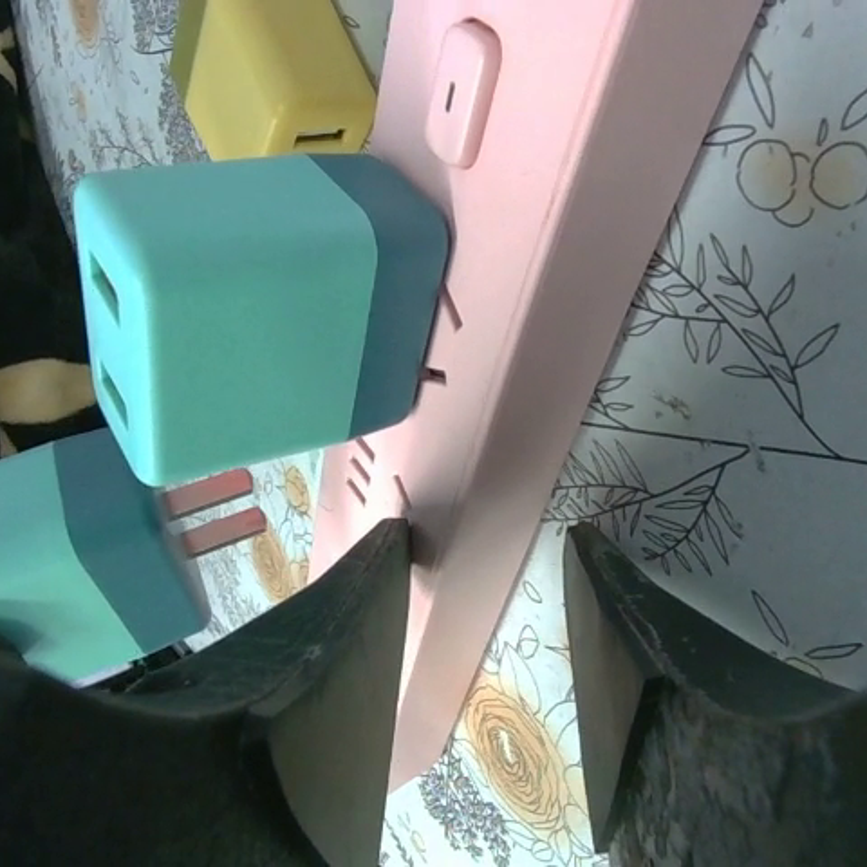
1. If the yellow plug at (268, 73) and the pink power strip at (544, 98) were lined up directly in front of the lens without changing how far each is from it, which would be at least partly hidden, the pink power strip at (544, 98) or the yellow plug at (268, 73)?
the yellow plug
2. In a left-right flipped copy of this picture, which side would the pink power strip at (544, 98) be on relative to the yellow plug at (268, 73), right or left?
left
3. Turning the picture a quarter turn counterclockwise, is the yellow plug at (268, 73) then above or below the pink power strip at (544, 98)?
below
